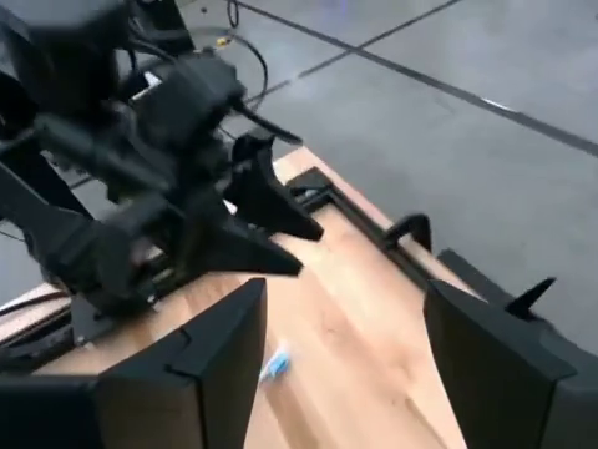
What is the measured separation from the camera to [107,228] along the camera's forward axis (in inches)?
7.80

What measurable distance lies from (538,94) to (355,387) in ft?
7.752

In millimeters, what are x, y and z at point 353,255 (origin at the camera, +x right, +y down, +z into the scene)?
(77, 43, 572)

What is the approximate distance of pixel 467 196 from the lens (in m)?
1.787

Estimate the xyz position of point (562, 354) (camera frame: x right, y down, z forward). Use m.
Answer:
(0.042, 0.021, 0.064)

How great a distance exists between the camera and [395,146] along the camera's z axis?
2184 millimetres

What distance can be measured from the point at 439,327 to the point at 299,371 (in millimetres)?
405

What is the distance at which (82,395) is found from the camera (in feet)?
0.116

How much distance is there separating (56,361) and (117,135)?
1.515 feet

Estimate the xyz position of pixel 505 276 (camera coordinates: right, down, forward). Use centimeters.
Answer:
(75.5, 18.9, 145.5)

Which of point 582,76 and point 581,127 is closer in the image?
point 581,127

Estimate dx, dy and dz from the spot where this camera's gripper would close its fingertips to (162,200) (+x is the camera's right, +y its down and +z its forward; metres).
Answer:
(-0.087, -0.032, 0.112)

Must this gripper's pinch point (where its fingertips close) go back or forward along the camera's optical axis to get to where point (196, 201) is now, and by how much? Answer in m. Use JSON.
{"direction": "forward", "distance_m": 0.123}

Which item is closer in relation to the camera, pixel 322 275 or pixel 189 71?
pixel 189 71

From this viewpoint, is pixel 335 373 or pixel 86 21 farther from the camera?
pixel 335 373

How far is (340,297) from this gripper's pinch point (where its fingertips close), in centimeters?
42.8

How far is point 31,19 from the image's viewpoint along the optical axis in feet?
0.654

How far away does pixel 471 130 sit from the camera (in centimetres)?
212.1

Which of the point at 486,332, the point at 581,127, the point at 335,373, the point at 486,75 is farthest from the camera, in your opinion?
the point at 486,75

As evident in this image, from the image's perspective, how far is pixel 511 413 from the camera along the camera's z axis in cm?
6.7

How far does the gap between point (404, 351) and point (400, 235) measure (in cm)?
16.1

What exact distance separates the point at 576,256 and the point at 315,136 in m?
1.515

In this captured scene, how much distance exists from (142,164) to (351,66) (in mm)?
3044

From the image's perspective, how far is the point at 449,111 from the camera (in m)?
2.298

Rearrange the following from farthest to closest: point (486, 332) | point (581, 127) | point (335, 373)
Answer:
point (581, 127)
point (335, 373)
point (486, 332)

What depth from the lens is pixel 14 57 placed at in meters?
0.219

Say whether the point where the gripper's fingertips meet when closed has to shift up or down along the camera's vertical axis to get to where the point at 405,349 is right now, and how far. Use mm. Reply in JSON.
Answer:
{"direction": "down", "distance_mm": 123}
